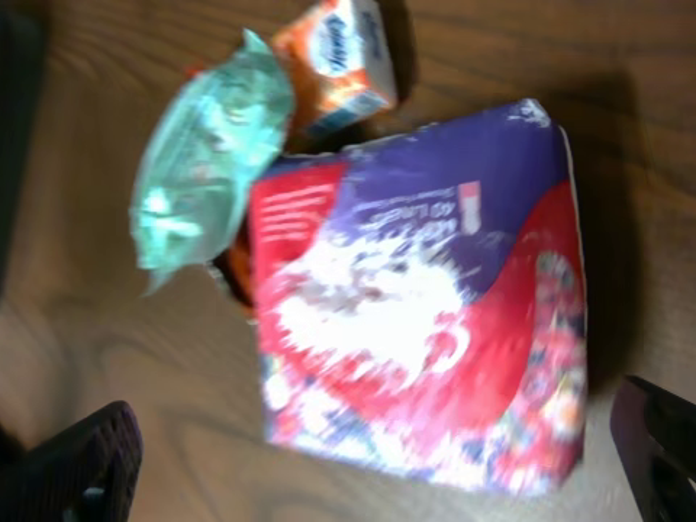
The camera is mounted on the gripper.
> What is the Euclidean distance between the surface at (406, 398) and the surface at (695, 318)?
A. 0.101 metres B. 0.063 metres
A
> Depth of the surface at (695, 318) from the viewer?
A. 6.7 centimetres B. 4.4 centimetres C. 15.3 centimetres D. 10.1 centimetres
C
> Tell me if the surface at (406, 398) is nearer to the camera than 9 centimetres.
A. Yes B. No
B
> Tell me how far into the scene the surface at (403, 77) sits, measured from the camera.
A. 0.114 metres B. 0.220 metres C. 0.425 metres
B
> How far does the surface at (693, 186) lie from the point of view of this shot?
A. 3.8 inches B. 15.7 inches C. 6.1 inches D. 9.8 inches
C
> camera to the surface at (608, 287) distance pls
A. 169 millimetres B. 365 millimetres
A
